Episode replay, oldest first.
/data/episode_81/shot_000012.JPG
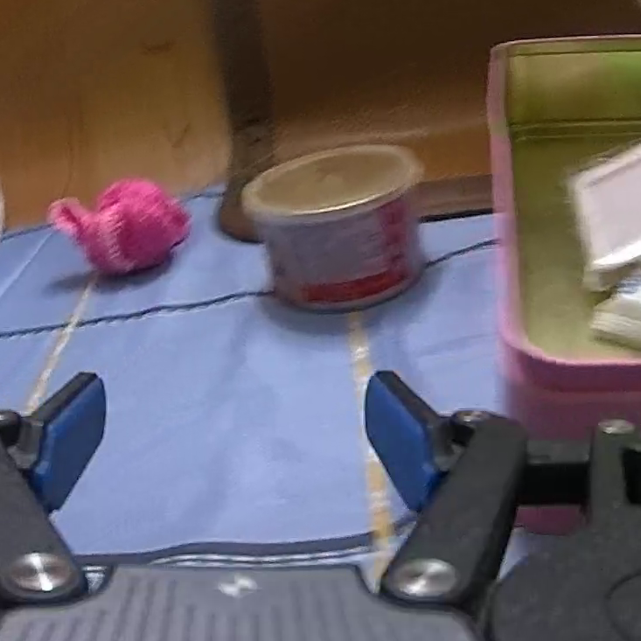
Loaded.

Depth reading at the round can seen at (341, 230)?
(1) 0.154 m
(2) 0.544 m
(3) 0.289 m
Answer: 3
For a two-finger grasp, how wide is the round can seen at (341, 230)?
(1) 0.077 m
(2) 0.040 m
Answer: 1
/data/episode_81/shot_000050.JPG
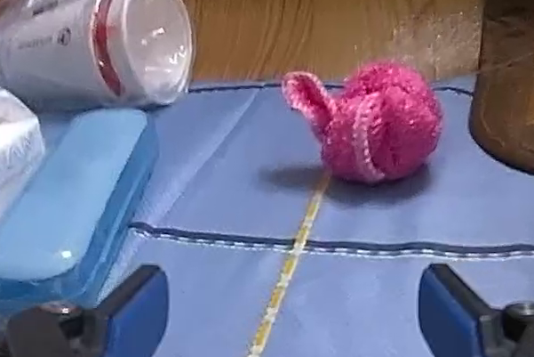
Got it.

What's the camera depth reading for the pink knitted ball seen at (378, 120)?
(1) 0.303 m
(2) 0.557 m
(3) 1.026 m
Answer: 1
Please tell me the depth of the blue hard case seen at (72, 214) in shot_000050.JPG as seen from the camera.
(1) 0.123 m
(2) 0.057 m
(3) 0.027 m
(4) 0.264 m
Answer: 4
